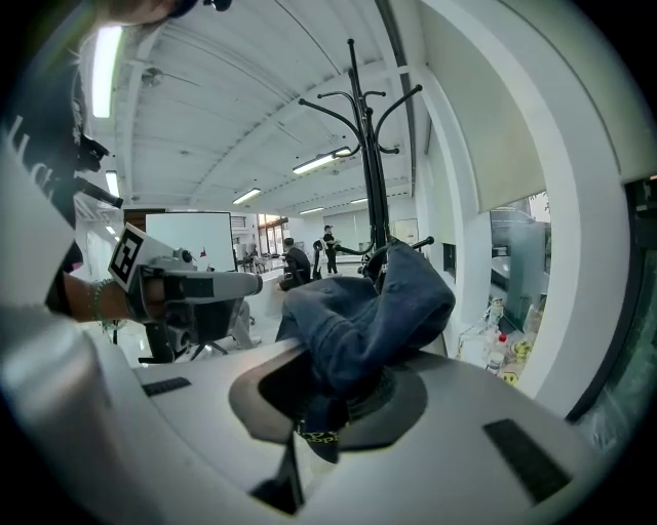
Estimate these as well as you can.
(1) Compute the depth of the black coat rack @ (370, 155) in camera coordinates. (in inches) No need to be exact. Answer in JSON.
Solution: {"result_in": 16}
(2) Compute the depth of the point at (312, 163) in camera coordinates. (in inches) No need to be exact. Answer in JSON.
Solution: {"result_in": 101}
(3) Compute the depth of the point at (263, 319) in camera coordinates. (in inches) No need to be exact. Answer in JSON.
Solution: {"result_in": 93}
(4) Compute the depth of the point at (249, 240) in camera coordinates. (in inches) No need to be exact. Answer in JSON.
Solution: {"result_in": 153}
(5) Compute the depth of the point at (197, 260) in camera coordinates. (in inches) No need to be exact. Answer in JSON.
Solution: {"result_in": 68}
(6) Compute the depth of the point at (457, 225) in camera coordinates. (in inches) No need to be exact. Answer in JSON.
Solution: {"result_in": 37}
